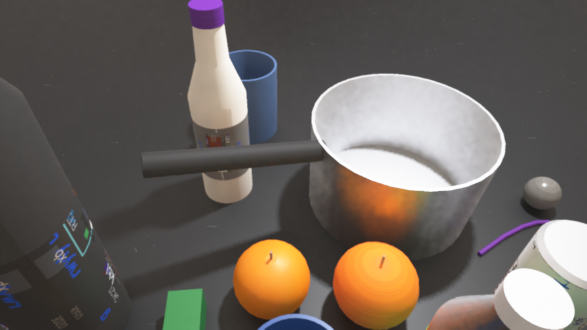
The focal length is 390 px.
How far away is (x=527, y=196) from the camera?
47.6 cm

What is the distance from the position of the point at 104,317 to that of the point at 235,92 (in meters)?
0.233

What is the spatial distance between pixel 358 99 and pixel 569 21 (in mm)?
728

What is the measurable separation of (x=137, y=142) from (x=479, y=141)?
450mm

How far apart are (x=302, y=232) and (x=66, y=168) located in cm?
32.5

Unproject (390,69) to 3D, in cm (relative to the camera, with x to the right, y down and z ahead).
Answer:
(18.0, -17.7, 72.8)

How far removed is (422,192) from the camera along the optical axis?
34.8cm

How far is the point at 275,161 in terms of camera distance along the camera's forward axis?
371mm

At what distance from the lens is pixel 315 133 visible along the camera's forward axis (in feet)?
1.318

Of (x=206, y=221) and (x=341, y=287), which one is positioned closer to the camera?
(x=341, y=287)

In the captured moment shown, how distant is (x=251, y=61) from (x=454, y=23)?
0.559 metres

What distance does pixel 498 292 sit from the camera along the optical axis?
7.53 inches

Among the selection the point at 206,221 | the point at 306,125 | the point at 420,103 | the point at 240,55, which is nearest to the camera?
the point at 206,221

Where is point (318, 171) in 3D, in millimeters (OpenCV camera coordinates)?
(26, 7, 419)

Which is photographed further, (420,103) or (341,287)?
(420,103)

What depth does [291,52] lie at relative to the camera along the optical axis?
2.517 feet

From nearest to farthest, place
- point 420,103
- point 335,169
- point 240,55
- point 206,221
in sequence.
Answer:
point 335,169, point 206,221, point 420,103, point 240,55

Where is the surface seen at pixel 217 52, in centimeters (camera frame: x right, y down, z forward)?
(-7.0, -10.4, 36.3)

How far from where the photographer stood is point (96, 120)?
0.595 meters

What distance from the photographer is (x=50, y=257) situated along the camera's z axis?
258 mm

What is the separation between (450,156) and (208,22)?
1.120ft

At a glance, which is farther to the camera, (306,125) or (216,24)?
(306,125)

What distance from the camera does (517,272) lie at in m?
0.192
